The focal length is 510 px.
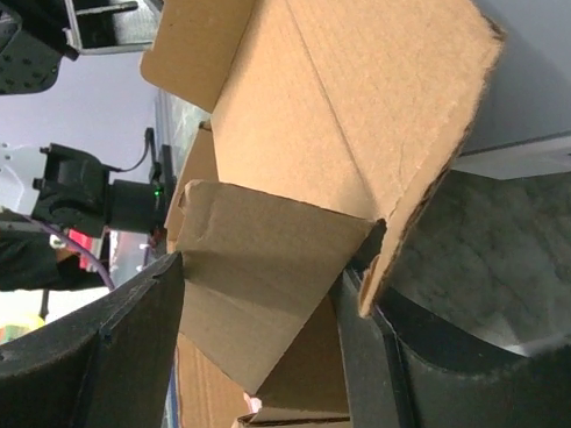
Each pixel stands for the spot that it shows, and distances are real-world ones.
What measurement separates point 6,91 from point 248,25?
0.260 metres

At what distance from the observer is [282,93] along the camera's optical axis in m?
0.201

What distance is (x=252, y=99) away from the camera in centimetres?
23.3

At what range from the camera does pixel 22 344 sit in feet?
0.271

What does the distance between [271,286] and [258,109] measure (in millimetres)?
110

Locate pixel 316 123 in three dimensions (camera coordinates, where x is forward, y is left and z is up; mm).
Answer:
(170, -10, 30)

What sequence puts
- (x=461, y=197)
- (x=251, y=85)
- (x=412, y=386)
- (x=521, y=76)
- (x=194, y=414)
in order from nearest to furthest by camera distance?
1. (x=412, y=386)
2. (x=521, y=76)
3. (x=461, y=197)
4. (x=251, y=85)
5. (x=194, y=414)

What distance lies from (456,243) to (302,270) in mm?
64

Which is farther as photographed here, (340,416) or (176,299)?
(340,416)

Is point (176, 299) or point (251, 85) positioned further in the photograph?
point (251, 85)

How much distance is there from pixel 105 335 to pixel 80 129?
2.748 ft

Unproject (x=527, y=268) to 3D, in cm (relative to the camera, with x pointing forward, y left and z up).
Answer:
(14.0, -6.7, -1.5)

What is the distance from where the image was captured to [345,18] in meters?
0.161

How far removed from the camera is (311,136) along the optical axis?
172mm

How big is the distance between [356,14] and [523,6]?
0.049 meters

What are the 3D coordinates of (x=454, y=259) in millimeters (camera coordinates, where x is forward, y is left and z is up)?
(167, -55, -15)

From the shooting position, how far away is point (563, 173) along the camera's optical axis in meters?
0.134

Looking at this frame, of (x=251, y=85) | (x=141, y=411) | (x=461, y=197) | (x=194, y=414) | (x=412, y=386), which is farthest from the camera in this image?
(x=194, y=414)

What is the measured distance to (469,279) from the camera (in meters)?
0.160

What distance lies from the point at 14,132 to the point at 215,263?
2.662 ft

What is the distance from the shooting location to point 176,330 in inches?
5.43

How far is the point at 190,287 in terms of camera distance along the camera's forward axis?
14.2cm

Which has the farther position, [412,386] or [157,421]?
[157,421]
